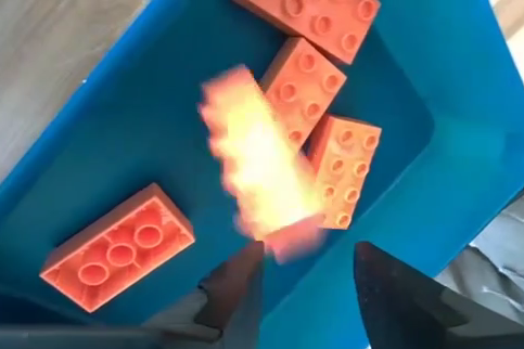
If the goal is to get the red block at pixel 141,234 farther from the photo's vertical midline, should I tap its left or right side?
Right
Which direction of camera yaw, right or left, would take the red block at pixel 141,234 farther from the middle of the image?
Right
